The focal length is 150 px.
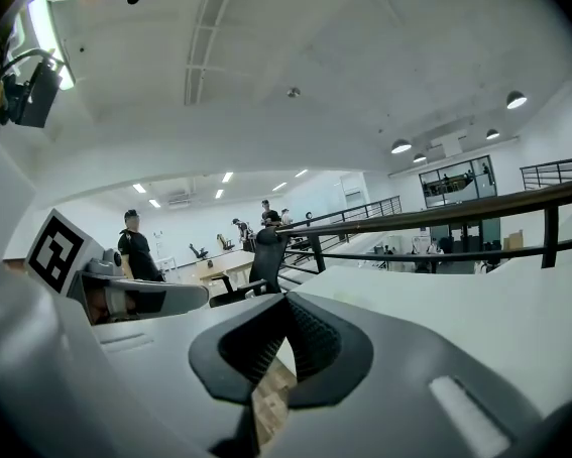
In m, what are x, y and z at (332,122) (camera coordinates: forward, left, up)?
(3.439, -1.248, 2.849)

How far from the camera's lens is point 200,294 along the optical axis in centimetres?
15.2

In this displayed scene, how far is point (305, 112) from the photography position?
297.1 centimetres

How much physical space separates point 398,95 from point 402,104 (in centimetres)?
41.3

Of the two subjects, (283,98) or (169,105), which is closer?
(169,105)

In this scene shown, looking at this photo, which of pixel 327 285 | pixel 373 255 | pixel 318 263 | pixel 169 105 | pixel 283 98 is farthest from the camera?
pixel 283 98

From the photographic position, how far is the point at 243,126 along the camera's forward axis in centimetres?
242.6

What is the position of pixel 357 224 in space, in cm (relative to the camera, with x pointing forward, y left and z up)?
(86.2, -43.0, 2.4)

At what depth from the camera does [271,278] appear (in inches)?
54.68

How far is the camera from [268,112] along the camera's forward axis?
2.601 meters

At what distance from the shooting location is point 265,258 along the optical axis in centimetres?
157.2

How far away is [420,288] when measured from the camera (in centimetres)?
44.8

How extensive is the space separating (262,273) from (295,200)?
17.591 feet

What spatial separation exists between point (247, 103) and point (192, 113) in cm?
107.1

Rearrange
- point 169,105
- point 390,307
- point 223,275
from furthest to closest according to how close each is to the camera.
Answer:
1. point 169,105
2. point 223,275
3. point 390,307

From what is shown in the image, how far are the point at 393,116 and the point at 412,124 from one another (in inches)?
40.46

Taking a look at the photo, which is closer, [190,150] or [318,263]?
[318,263]

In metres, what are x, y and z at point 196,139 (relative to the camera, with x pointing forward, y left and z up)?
(2.047, 1.483, 1.444)

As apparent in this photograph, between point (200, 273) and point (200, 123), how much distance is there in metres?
2.377

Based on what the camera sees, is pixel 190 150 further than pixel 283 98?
No

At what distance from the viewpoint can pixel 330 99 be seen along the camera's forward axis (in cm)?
263.6

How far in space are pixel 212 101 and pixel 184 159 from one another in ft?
4.088

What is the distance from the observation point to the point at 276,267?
1.398 meters
